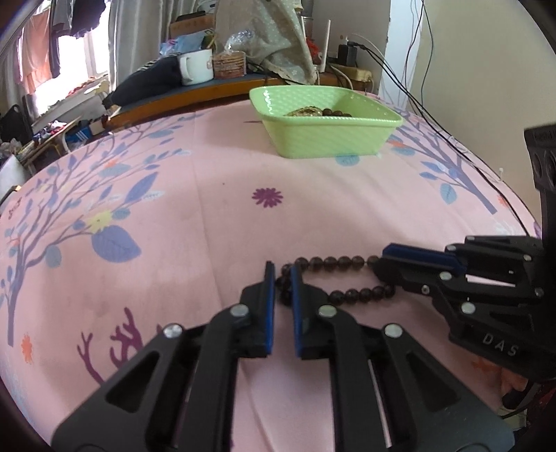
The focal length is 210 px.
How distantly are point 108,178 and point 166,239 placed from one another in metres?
0.168

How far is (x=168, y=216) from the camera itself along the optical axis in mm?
165

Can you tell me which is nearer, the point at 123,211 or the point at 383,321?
the point at 383,321

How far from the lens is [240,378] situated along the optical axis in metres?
0.088

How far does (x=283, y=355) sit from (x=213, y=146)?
0.791 ft

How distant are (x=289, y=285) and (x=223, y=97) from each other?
0.441 metres

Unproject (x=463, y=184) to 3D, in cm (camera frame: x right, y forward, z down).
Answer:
(24.9, 21.0, -4.8)

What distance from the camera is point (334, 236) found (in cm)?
15.3

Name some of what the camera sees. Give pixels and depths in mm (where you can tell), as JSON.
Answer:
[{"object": "white mug", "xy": [196, 66], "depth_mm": 365}, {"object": "pink floral cloth", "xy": [208, 195], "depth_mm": 183}, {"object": "dark brown bead bracelet", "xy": [334, 264]}, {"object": "green tray", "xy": [326, 121], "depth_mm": 181}]

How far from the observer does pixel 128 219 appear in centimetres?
16.2

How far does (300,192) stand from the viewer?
186 millimetres

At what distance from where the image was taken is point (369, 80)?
463 millimetres

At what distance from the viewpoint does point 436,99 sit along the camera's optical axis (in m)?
0.415

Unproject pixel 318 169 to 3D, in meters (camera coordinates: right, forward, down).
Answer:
(0.038, 0.212, -0.050)

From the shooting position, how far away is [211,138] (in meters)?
0.270

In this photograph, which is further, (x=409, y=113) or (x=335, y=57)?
(x=335, y=57)

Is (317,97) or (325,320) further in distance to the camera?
(317,97)

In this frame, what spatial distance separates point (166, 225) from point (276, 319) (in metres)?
0.115
